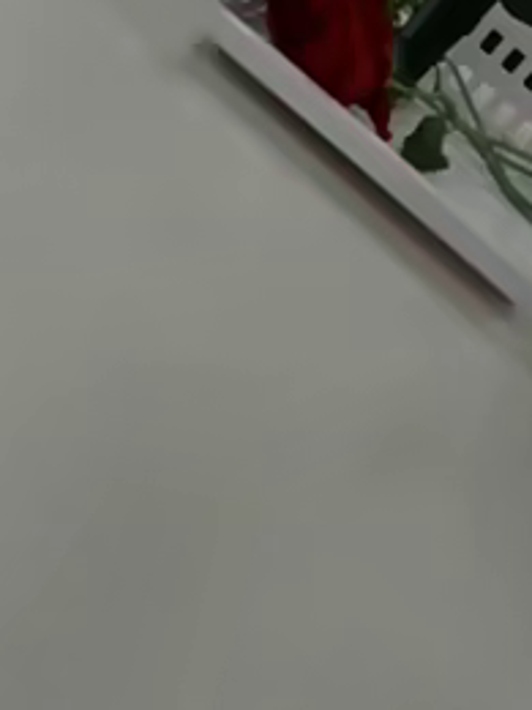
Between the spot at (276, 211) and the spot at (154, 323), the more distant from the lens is the spot at (276, 211).
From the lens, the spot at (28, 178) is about 572 mm away.
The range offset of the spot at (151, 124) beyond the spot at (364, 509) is 128 mm.
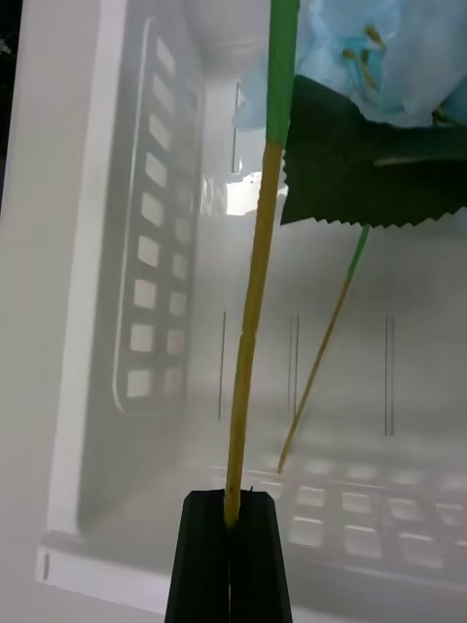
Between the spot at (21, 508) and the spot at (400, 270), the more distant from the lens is the spot at (21, 508).
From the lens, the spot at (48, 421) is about 306 mm away.
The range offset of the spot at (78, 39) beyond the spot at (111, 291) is 148 mm.
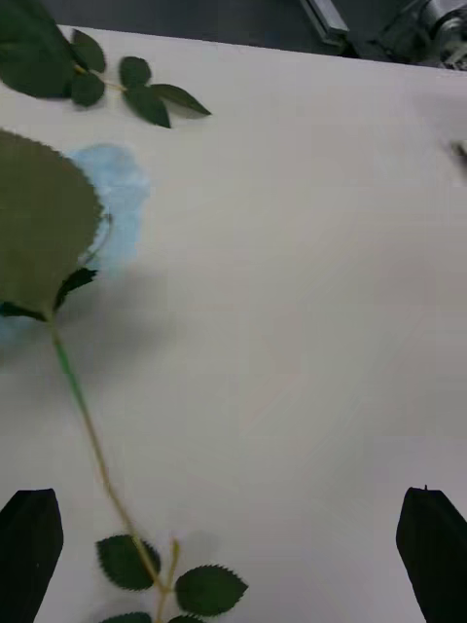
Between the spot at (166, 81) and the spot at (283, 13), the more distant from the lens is the spot at (283, 13).
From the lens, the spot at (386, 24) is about 2858 mm away.
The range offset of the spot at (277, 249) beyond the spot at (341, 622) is 122 mm.
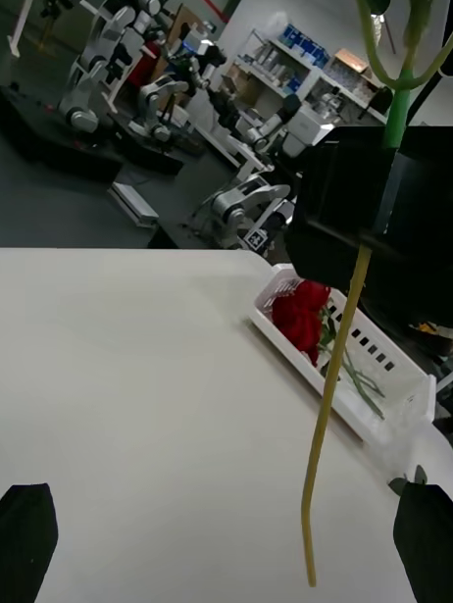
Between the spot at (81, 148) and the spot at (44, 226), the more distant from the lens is the spot at (81, 148).
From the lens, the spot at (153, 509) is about 336 mm away.
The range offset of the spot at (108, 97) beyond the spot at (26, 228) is 2760 mm.
